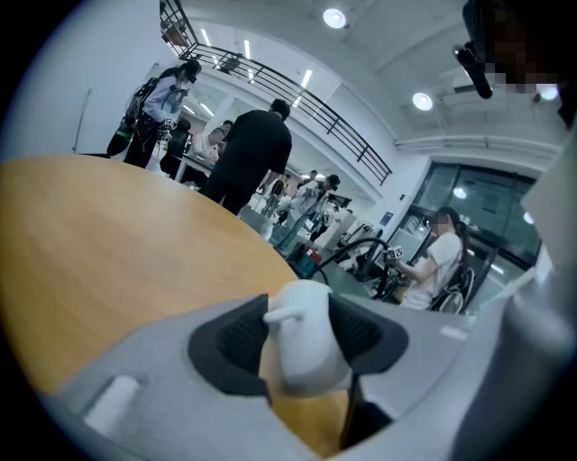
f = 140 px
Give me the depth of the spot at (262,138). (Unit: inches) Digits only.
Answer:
36.0
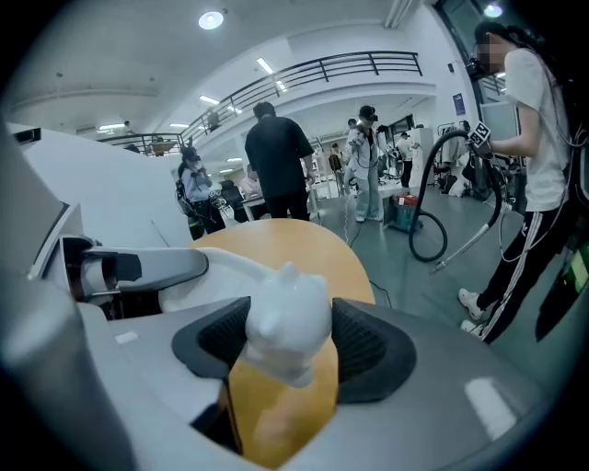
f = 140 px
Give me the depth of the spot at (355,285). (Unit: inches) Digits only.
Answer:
7.8
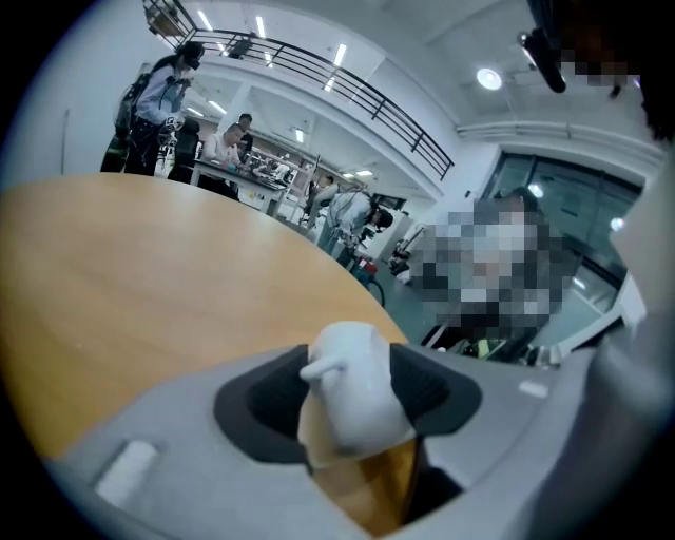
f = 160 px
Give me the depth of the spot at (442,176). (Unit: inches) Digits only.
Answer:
134.7
